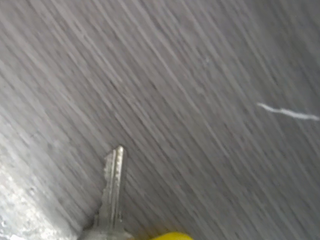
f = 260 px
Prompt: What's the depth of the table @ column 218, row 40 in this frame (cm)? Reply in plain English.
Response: Relative to the camera, the table @ column 218, row 40 sits at a depth of 10.0 centimeters.

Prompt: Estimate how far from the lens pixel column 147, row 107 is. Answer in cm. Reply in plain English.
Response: The z-distance from the camera to pixel column 147, row 107 is 9.9 centimeters.

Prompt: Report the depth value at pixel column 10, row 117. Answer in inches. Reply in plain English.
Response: Looking through the camera, pixel column 10, row 117 is about 3.5 inches away.

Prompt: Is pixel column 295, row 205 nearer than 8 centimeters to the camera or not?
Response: no

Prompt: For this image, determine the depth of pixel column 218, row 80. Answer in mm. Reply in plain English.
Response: In this image, the depth of pixel column 218, row 80 is roughly 103 millimeters.

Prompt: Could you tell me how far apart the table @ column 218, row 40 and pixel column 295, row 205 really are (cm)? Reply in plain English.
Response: Measured in 3D, the distance from the table @ column 218, row 40 to pixel column 295, row 205 is 6.9 centimeters.

